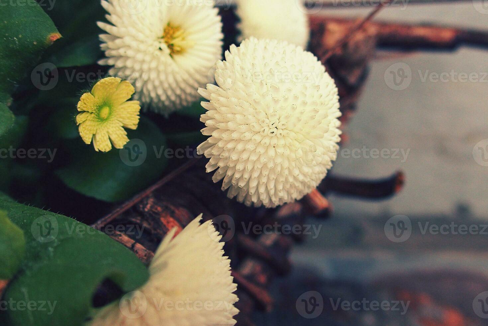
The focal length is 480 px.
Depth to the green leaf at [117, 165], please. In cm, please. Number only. 12.8
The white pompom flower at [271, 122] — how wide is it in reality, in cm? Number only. 3.4
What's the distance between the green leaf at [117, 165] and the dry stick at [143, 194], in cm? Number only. 1.1
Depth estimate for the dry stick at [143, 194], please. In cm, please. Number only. 12.4
